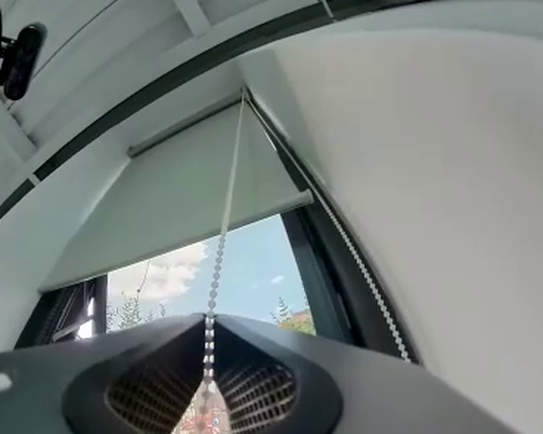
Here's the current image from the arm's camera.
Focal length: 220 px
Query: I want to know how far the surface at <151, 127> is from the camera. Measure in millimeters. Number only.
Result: 1013
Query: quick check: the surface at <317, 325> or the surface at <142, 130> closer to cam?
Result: surface at <317, 325>
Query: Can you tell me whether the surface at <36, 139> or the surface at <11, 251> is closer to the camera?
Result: surface at <11, 251>
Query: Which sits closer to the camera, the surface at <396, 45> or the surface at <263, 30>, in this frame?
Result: surface at <396, 45>
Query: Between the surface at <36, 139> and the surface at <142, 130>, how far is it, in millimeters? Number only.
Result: 1102
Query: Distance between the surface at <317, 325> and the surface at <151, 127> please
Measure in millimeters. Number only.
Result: 1186
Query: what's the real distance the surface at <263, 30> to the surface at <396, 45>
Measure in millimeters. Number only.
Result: 1361
